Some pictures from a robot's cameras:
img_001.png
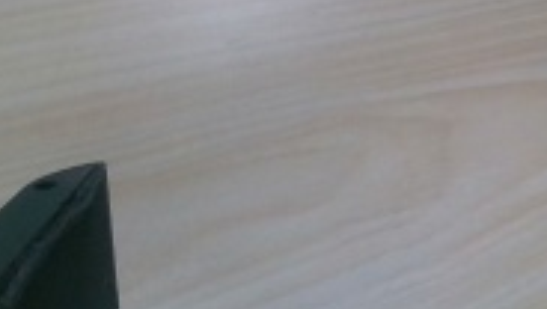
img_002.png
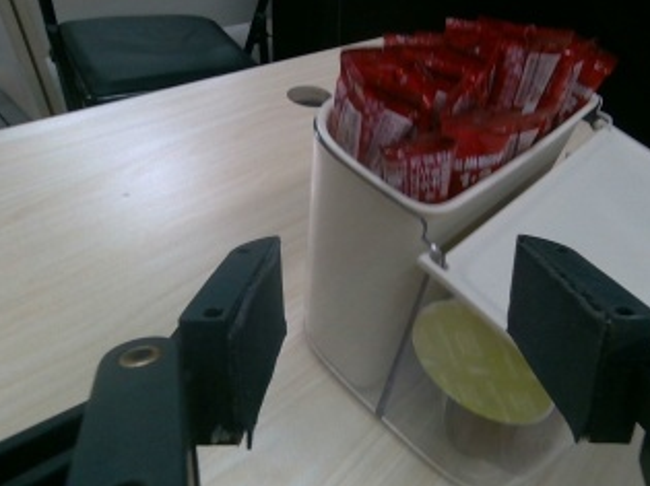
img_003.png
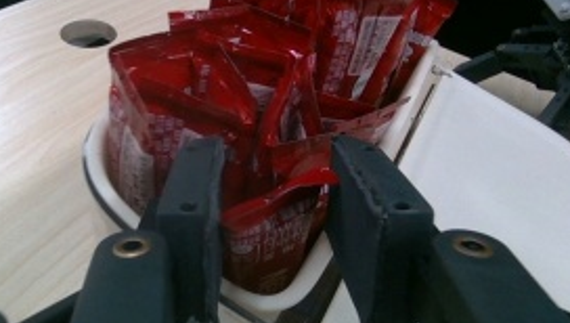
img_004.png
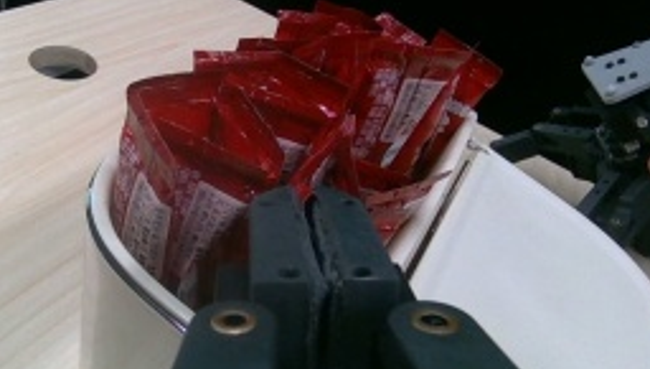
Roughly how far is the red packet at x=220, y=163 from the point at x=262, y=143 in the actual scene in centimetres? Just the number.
1.3
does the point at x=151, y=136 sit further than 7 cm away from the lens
Yes.
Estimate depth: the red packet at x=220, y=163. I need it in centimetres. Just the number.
12.2
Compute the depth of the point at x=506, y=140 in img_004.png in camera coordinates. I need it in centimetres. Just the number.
48.4
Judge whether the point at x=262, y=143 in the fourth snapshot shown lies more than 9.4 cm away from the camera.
Yes.
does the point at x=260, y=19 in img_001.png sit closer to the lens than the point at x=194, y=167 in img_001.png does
No.
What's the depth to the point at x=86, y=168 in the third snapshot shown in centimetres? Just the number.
10.9
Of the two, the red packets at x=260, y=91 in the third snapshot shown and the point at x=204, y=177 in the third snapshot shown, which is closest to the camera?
point at x=204, y=177 in the third snapshot shown
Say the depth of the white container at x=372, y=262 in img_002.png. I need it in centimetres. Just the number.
17.2
